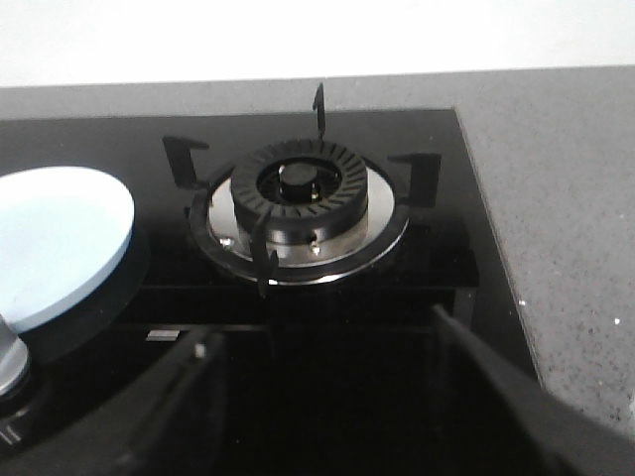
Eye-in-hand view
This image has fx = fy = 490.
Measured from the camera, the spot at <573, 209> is 40 centimetres away.
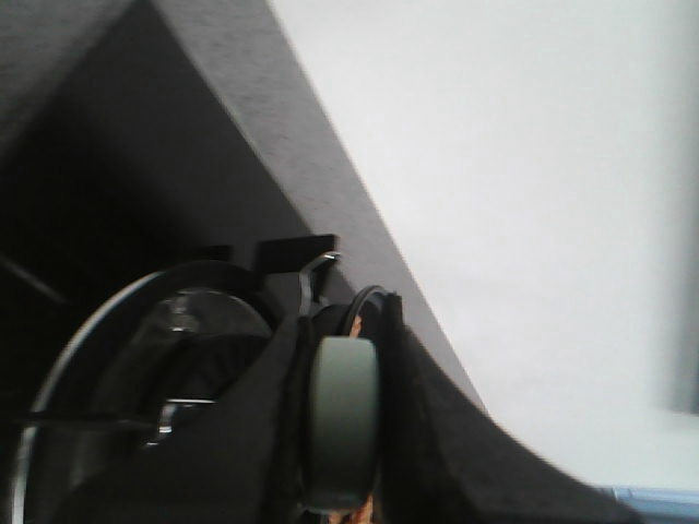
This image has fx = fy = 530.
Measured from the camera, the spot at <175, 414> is 20 centimetres away.
